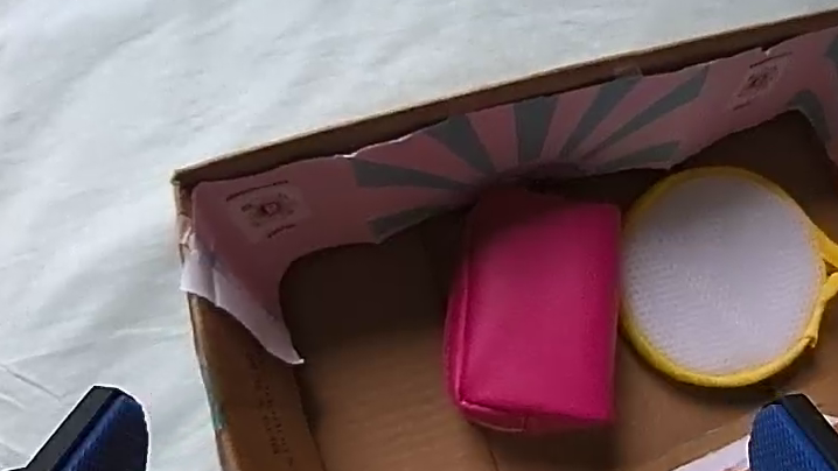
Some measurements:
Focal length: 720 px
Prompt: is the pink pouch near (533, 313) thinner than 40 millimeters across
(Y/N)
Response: N

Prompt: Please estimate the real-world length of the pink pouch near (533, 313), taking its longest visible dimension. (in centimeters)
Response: It's 10.0 centimeters long.

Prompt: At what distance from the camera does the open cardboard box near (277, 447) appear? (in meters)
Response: Its depth is about 0.243 meters.

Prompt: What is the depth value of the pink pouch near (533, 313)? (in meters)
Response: The camera is 0.282 meters from the pink pouch near (533, 313).

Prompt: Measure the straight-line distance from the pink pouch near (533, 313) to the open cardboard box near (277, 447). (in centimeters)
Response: That's roughly 11.2 centimeters.

